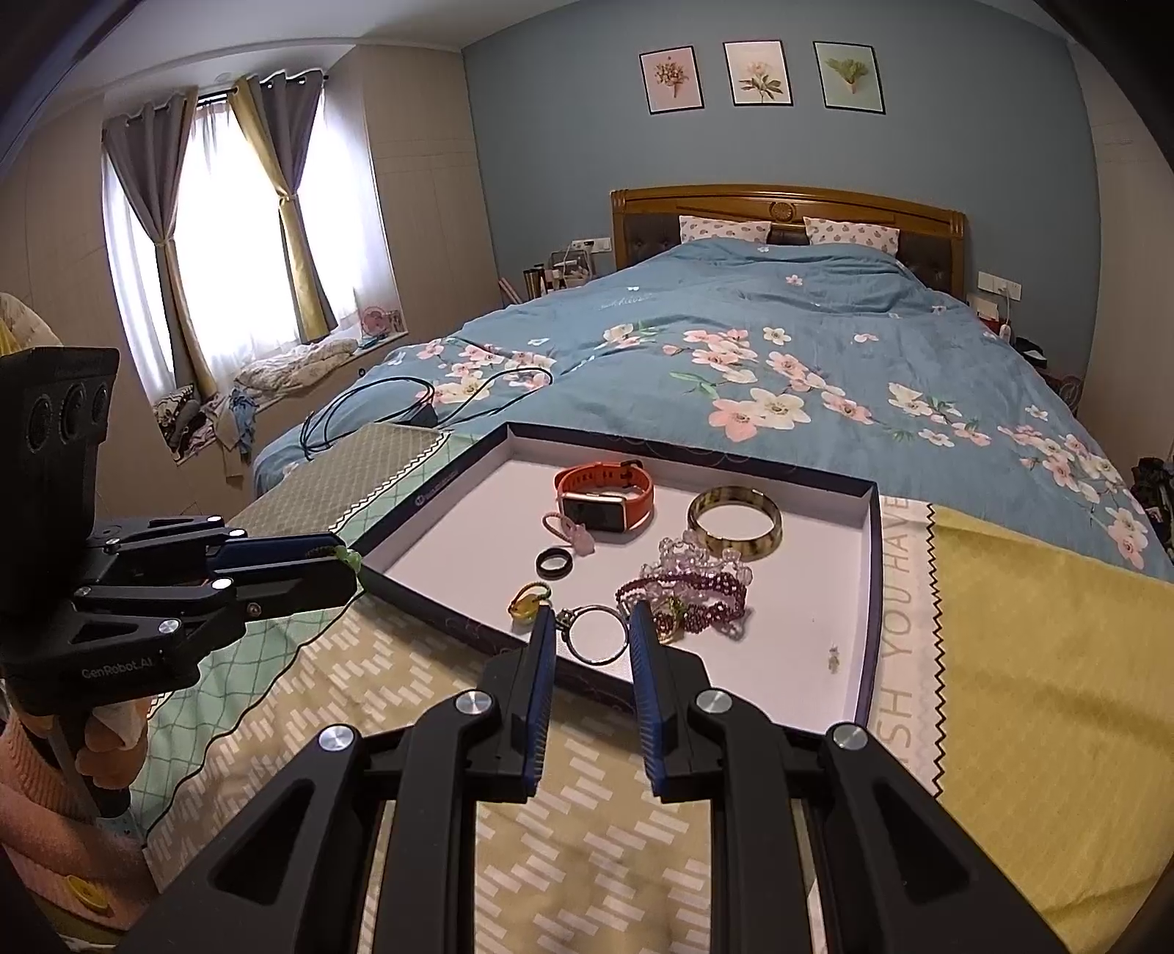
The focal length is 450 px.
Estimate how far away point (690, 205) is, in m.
1.823
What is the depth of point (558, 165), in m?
2.069
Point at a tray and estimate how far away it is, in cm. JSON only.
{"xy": [450, 558], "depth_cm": 29.4}
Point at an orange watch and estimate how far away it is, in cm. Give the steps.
Location: (617, 511)
Edges: (557, 500), (652, 494)
Span in pixels = √((652 - 557)² + (500 - 494)²) = 95 px
True span ≈ 6.1 cm
Depth = focal length · true span / span in pixels = 450 · 6.1 / 95 = 28.9 cm
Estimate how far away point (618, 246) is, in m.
2.148
